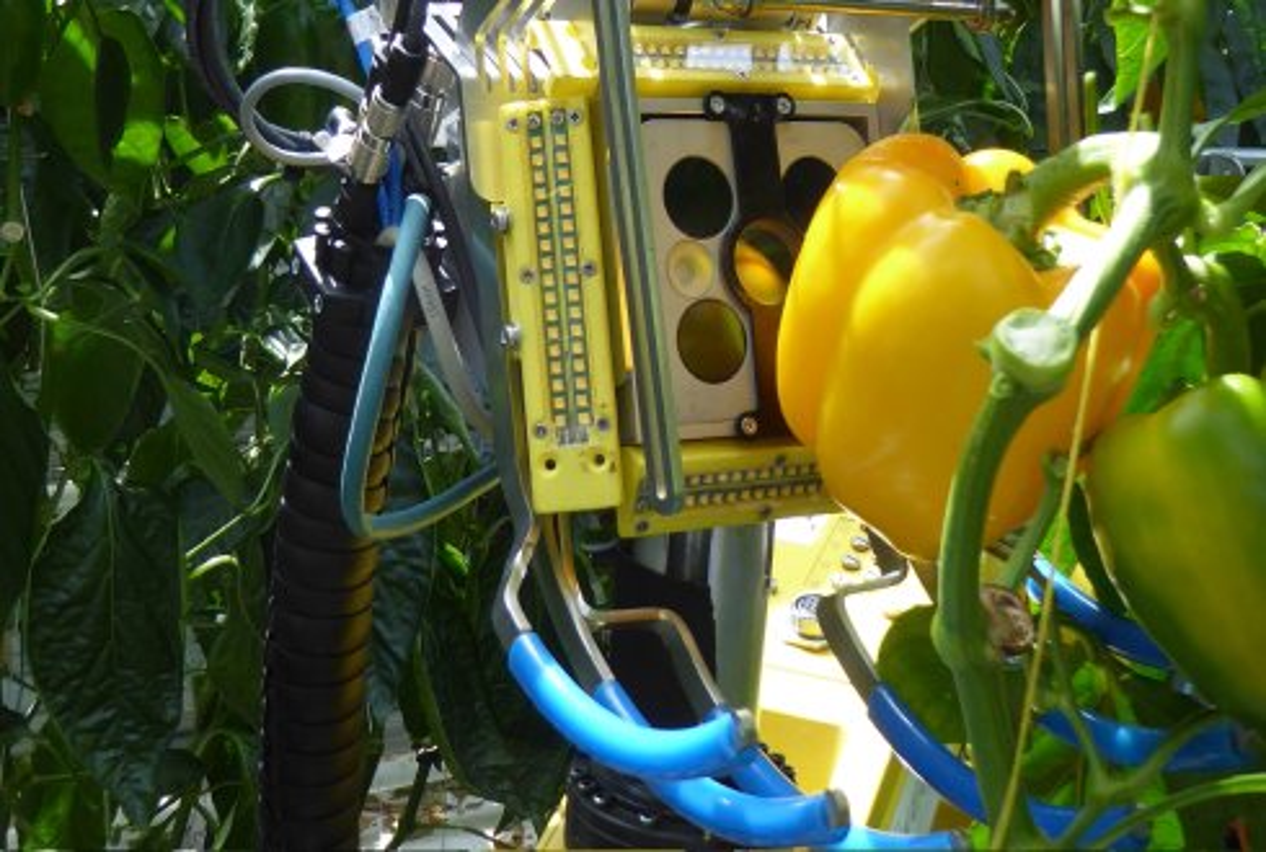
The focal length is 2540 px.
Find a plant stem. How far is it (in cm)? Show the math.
Pixel: (1068, 179)
Edges: (996, 223), (1156, 135)
Apparent size = √((1156 − 996)² + (223 − 135)²) = 183 px
Real size ≈ 4.4 cm
Distance = focal length × real size / apparent size = 2540 × 4.4 / 183 = 61.1 cm
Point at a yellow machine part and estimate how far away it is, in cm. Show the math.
Pixel: (561, 303)
Edges: (541, 101), (577, 509)
Apparent size = √((577 − 541)² + (509 − 101)²) = 410 px
Real size ≈ 11.4 cm
Distance = focal length × real size / apparent size = 2540 × 11.4 / 410 = 70.6 cm
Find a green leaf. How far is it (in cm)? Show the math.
Pixel: (112, 636)
Edges: (102, 471), (135, 822)
Apparent size = √((135 − 102)² + (822 − 471)²) = 353 px
Real size ≈ 16.2 cm
Distance = focal length × real size / apparent size = 2540 × 16.2 / 353 = 116.6 cm
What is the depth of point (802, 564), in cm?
125.7
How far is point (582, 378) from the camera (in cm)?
71.2
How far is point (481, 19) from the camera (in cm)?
73.0
